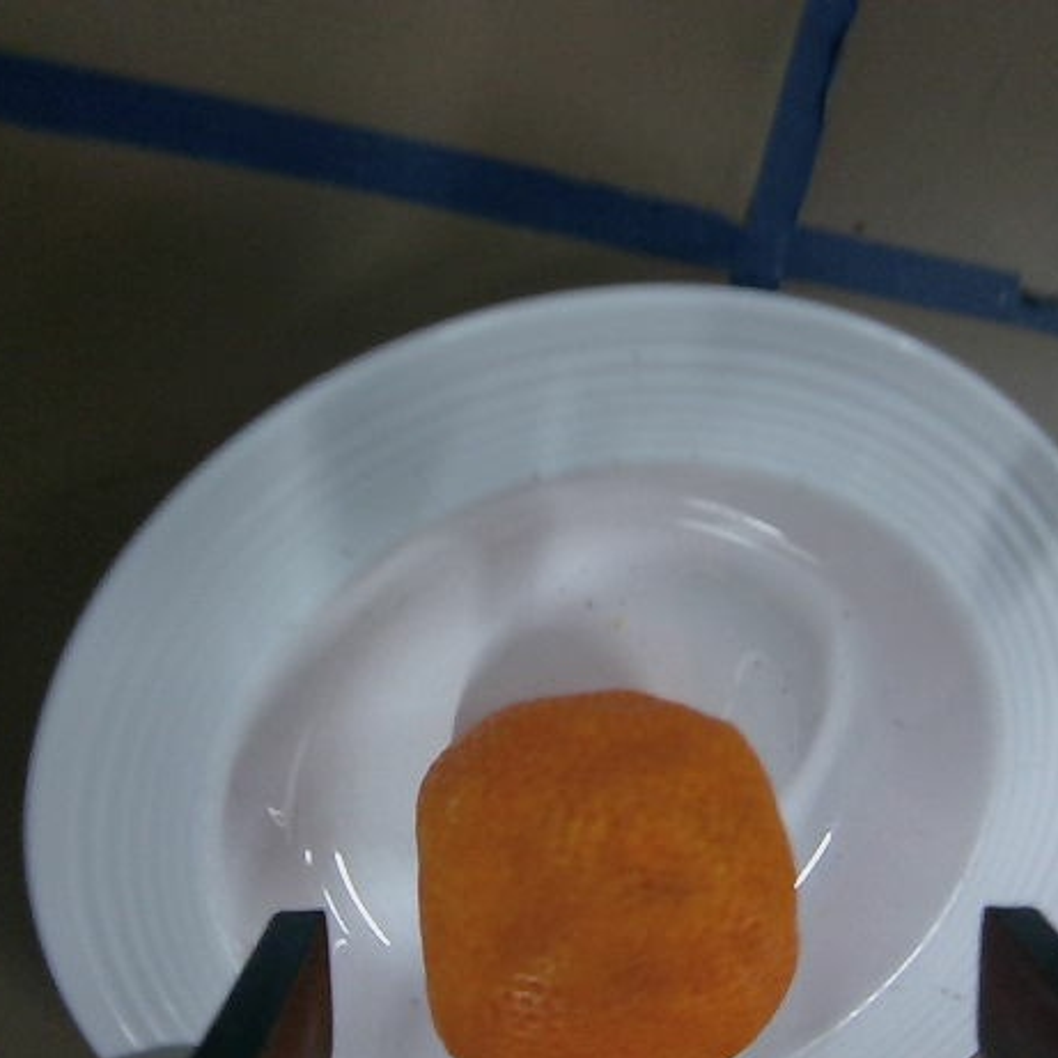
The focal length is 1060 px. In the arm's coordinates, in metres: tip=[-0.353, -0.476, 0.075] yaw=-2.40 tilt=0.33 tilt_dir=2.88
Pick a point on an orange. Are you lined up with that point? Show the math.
Orange: at (609, 866)
Going straight down, the gripper lands at: (620, 870)
Error right in the image ≈ -0.001 m
Error up in the image ≈ 0.000 m
Image right, in the arm's axes = (cos(yaw), sin(yaw)) = (cos(-2.40), sin(-2.40)) = (-0.737, -0.675)
Image up, in the arm's axes = (-sin(yaw), cos(yaw)) = (0.675, -0.737)
Move = error right × image right + error up × image up = -0.001 × (-0.737, -0.675) + 0.000 × (0.675, -0.737) = (0.001, 0.001) m
Target = tip + move = (-0.353, -0.476) + (0.001, 0.001) = (-0.352, -0.475) m
Distance to move = √(0.001² + 0.001²) = 0.001 m
Lined up (within 0.02 m)? 0.001 < 0.02, so yes
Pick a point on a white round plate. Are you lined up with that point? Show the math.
White round plate: at (747, 506)
Going straight down, the gripper lands at: (620, 870)
Error right in the image ≈ 0.033 m
Error up in the image ≈ 0.047 m
Image right, in the arm's axes = (cos(yaw), sin(yaw)) = (cos(-2.40), sin(-2.40)) = (-0.737, -0.675)
Image up, in the arm's axes = (-sin(yaw), cos(yaw)) = (0.675, -0.737)
Move = error right × image right + error up × image up = 0.033 × (-0.737, -0.675) + 0.047 × (0.675, -0.737) = (0.007, -0.057) m
Target = tip + move = (-0.353, -0.476) + (0.007, -0.057) = (-0.346, -0.533) m
Distance to move = √(0.007² + (-0.057)²) = 0.057 m
Lined up (within 0.02 m)? 0.057 ≥ 0.02, so no
